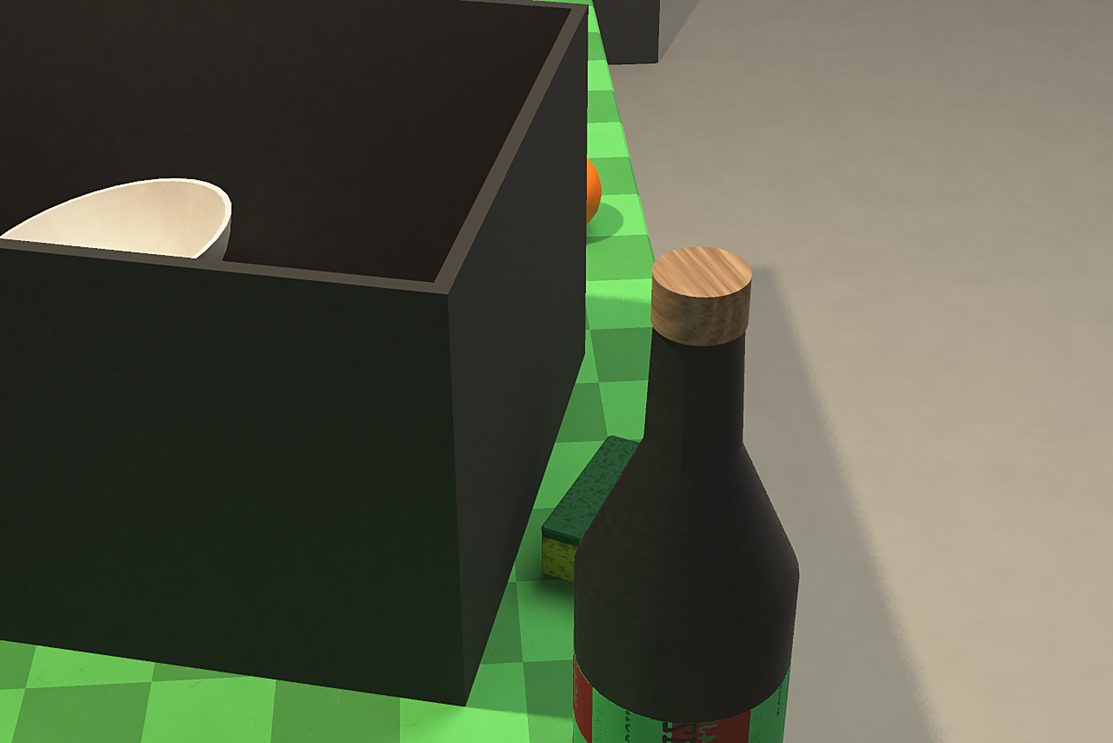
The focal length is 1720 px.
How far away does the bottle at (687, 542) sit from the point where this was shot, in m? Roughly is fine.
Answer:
roughly 0.54m
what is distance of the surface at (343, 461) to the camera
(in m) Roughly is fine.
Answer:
roughly 0.72m
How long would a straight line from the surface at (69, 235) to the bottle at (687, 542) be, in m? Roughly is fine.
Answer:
roughly 0.49m
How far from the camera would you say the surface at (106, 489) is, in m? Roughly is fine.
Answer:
roughly 0.75m
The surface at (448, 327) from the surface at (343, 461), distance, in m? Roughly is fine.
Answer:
roughly 0.09m
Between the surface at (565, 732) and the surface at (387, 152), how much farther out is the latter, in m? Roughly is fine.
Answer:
roughly 0.20m
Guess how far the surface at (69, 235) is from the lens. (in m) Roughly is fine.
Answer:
roughly 0.91m
